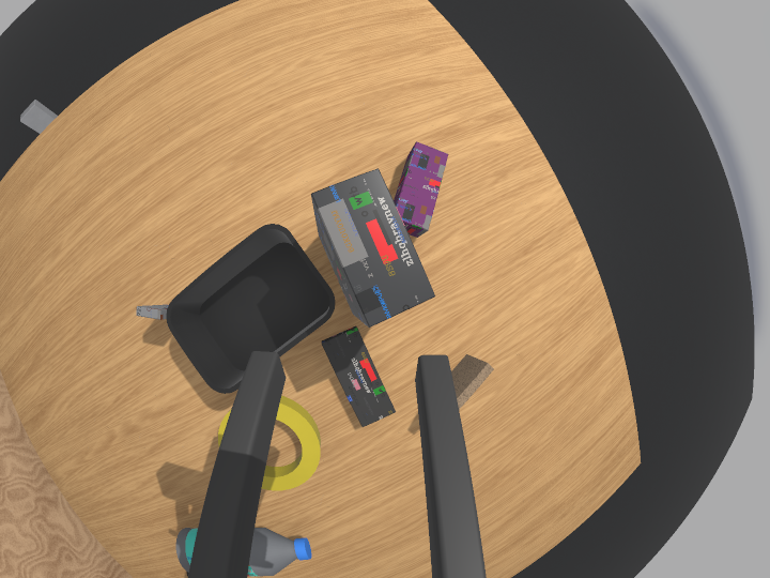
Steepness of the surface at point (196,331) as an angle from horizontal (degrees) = 90°
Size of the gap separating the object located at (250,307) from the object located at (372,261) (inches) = 0.4 inches
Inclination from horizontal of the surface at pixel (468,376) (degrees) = 89°
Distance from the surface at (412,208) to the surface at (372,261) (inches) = 5.2 inches
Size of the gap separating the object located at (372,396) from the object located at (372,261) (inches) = 0.5 inches
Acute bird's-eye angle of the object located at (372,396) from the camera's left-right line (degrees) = 67°
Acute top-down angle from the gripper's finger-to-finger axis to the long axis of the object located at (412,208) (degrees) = 74°
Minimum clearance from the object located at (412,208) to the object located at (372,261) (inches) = 0.9 inches
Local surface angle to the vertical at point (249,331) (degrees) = 90°
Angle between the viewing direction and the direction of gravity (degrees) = 10°
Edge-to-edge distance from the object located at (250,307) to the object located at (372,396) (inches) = 0.7 inches
